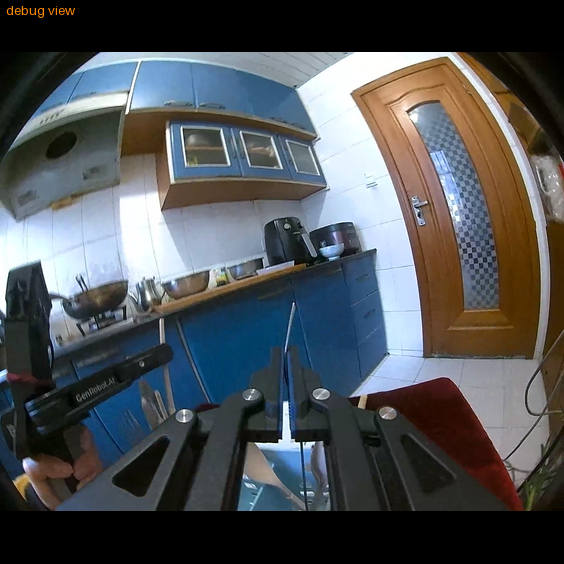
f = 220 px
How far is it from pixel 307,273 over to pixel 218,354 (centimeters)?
Pixel 218,354 lies at a distance from pixel 307,273 of about 51.7 cm.
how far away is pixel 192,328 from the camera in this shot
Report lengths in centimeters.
The image puts pixel 192,328 at a depth of 62.6 cm.
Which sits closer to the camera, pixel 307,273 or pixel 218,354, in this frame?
Of pixel 307,273 and pixel 218,354, the one in front from the camera's view is pixel 218,354.
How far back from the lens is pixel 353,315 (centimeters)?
The distance between the camera and pixel 353,315 comes out to 117.7 cm.
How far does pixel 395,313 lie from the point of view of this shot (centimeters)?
Looking through the camera, pixel 395,313 is about 136.6 cm away.
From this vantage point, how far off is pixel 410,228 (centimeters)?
Seen from the camera, pixel 410,228 lies at a depth of 111.6 cm.
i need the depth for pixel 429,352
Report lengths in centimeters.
The camera sees pixel 429,352 at a depth of 121.0 cm.
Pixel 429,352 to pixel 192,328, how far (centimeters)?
The distance from pixel 429,352 to pixel 192,328 is 145.6 cm.
